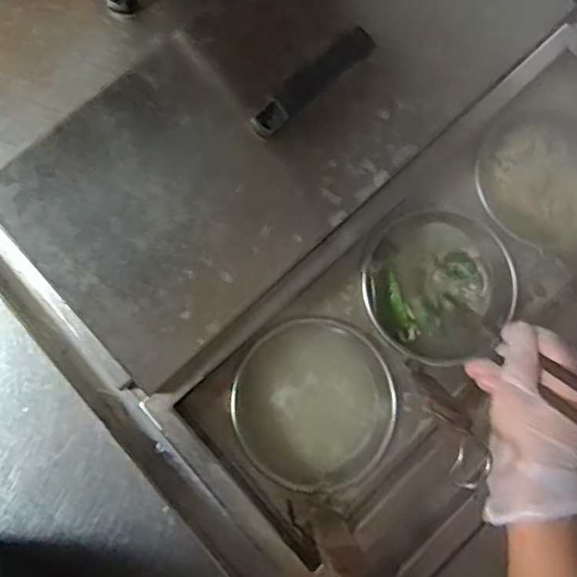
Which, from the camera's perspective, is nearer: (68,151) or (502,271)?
(68,151)

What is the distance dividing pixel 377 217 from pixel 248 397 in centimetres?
22.1

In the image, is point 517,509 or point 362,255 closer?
point 517,509

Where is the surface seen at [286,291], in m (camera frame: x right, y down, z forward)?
(-0.003, 0.001, 0.547)

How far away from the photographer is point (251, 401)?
23.79 inches

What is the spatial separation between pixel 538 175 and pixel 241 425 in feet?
1.399

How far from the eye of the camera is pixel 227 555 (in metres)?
0.521

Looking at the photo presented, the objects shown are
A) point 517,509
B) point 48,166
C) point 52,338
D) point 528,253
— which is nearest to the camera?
point 517,509

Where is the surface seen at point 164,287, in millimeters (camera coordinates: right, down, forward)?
(-108, -2, 502)

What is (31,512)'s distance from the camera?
1.636 feet

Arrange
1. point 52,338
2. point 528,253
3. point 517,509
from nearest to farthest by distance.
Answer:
point 517,509
point 52,338
point 528,253

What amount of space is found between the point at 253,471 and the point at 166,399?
0.357ft

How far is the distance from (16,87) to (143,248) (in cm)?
20.8

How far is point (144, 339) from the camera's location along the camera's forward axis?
498 millimetres

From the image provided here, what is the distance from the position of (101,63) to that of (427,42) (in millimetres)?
313

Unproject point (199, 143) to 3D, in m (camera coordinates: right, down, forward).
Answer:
(-0.079, -0.129, 0.499)

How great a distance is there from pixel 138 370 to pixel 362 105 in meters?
0.309

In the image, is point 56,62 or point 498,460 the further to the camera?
point 56,62

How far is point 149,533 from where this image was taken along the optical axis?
19.94 inches

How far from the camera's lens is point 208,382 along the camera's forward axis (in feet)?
1.834

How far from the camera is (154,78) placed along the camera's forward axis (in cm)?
48.9

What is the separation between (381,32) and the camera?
20.71 inches

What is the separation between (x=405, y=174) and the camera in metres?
0.564
